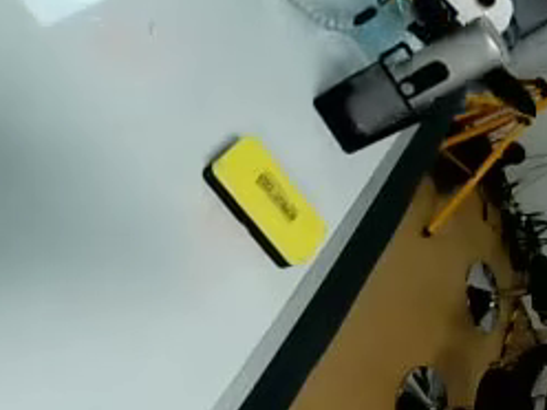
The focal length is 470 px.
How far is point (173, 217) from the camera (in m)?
0.341
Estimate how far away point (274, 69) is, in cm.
44.4
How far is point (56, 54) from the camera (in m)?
0.303
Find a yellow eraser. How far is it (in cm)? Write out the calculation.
Position in the image: (245, 177)
Edges: (225, 152), (312, 255)
Size in the image = √((312 − 225)² + (255 − 152)²) = 135 px
Real size ≈ 11.1 cm
Distance from the camera = focal length × real size / size in the image = 470 × 11.1 / 135 = 38.6 cm
